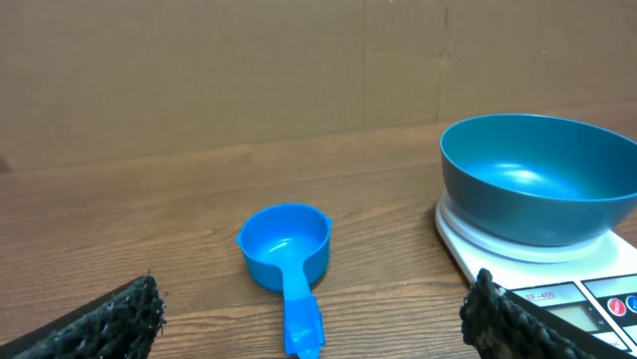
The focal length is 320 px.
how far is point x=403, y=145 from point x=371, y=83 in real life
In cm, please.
13 centimetres
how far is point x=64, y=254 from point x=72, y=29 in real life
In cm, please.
35 centimetres
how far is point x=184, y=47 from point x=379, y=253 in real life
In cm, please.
44 centimetres
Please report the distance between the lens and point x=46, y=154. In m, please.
0.58 metres
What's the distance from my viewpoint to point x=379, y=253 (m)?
0.33 metres
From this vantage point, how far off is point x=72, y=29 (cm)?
49 centimetres
